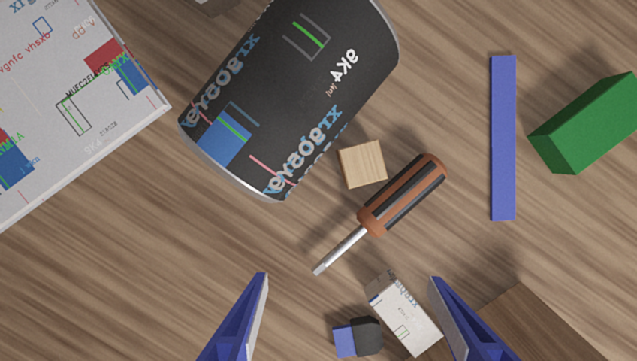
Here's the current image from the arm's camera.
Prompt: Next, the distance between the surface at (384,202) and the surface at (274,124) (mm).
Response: 92 millimetres.

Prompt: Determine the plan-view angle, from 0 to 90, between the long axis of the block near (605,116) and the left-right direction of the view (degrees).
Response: 38 degrees.

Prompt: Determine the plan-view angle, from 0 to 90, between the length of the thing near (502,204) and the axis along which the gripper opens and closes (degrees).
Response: 86 degrees.

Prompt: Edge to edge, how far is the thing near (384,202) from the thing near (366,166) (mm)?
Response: 5 millimetres.

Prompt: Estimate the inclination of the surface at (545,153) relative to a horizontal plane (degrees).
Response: 90 degrees.

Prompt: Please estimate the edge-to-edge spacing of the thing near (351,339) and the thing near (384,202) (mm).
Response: 43 millimetres.

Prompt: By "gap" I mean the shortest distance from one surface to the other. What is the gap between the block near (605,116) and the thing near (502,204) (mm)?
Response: 9 millimetres.

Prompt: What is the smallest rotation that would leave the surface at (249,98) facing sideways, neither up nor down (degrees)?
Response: 82 degrees.

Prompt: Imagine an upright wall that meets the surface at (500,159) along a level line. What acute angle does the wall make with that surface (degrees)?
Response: 90 degrees.

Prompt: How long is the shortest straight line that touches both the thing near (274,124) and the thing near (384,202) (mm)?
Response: 47 millimetres.

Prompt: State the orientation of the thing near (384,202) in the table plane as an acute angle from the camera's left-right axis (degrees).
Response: 42 degrees.

